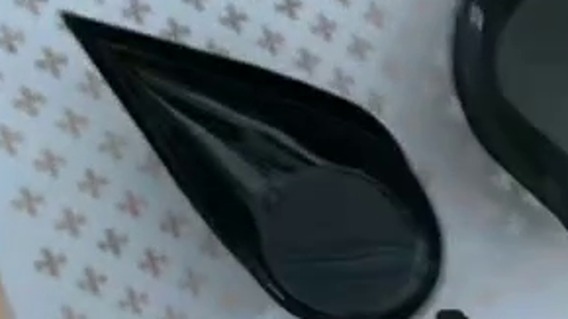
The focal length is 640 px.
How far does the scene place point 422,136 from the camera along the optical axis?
0.605 feet

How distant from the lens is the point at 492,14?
0.159 m

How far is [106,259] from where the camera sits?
168 mm

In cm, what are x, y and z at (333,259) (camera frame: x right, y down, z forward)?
(1.3, 2.5, 15.8)

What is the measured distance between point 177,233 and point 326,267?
4.1cm

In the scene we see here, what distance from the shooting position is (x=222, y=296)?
0.560 ft

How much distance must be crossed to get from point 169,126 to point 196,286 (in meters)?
0.046

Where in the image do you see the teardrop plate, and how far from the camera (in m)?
(288, 198), 0.156 m

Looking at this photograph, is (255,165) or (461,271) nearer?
(255,165)

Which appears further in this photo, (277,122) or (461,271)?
(461,271)

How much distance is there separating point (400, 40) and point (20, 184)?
11.0 centimetres

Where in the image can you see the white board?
(14, 171)

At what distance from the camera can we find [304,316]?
16.1 cm

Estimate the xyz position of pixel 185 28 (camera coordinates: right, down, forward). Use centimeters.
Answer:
(-2.5, -3.4, 17.7)

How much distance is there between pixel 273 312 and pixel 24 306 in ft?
0.207

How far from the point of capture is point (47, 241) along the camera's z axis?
16.6 cm

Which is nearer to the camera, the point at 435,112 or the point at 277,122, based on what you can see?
the point at 277,122

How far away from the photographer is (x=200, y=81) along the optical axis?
15.2 centimetres

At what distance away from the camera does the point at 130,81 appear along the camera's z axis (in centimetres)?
14.9
